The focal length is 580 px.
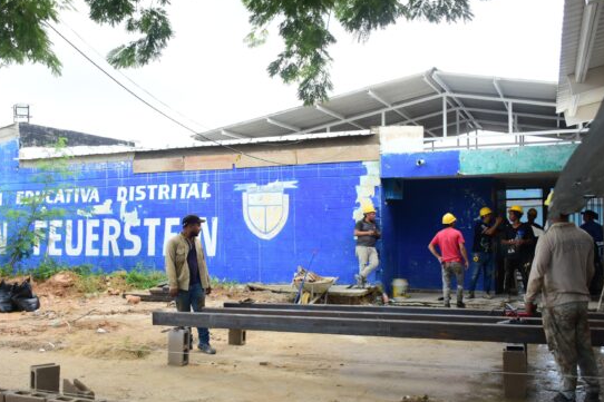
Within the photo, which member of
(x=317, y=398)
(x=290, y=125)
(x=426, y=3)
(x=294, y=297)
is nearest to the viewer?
(x=426, y=3)

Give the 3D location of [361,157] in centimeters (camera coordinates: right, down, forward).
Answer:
(128, -93, 1274)

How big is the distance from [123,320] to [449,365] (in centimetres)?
570

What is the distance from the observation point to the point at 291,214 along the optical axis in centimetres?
1334

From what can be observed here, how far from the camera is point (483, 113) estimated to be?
1847 cm

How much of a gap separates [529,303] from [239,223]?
9.09m

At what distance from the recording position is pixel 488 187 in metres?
13.5

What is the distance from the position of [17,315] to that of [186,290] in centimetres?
515

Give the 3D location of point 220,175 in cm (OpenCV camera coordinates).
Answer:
(-199, -62, 1406)

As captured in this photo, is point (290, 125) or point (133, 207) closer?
point (133, 207)

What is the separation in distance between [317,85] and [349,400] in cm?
283

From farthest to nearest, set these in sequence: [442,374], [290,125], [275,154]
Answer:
1. [290,125]
2. [275,154]
3. [442,374]

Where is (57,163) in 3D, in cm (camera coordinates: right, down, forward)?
(-650, -101, 1522)

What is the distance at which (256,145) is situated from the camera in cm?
1365

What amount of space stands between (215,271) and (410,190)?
505cm

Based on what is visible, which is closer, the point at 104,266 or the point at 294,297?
the point at 294,297

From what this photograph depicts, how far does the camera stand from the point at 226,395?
5.38 meters

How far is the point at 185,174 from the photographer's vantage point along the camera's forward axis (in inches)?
570

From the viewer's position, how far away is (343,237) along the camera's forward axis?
42.2ft

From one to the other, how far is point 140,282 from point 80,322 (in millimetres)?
4375

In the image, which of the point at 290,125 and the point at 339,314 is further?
the point at 290,125

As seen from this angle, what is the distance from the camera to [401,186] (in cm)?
1374

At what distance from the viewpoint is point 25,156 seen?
53.1 feet
